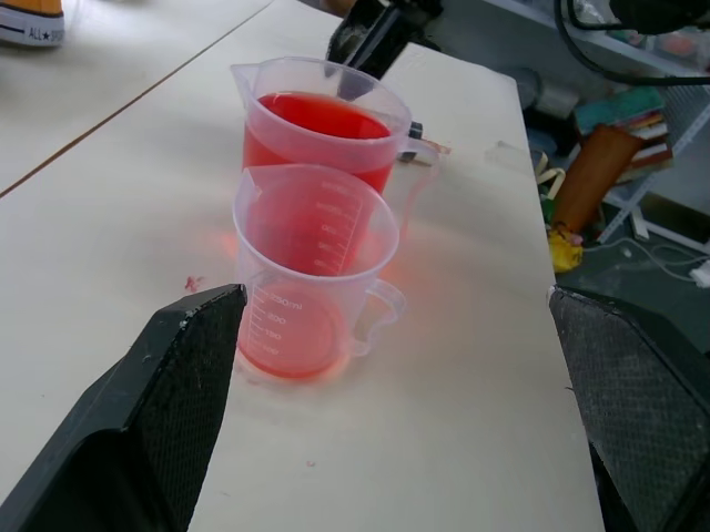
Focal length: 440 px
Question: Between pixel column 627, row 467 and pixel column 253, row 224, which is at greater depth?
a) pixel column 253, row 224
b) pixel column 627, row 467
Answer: a)

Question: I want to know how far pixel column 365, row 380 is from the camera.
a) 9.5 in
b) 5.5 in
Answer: a)

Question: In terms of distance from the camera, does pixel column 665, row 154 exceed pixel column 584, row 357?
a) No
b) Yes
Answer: b)

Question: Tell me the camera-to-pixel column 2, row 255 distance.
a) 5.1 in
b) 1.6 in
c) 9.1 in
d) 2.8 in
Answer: c)

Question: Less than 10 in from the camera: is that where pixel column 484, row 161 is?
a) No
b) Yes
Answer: a)

